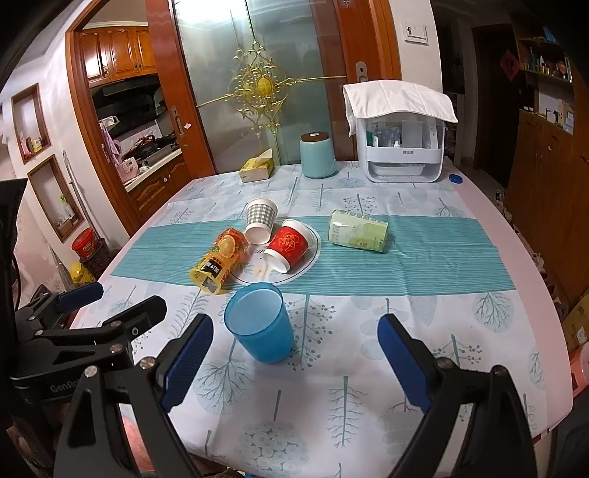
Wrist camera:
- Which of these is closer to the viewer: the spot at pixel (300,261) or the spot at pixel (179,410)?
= spot at pixel (179,410)
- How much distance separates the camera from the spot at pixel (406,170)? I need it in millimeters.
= 570
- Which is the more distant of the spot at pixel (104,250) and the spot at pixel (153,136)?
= spot at pixel (153,136)
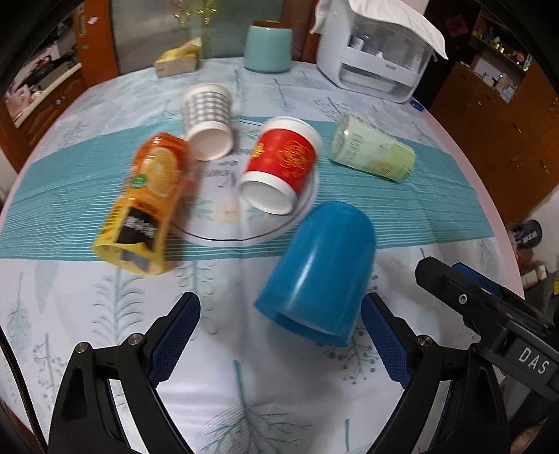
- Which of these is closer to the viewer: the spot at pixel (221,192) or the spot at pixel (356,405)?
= spot at pixel (356,405)
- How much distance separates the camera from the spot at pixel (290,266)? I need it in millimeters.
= 139
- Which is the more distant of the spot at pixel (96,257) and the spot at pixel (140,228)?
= spot at pixel (96,257)
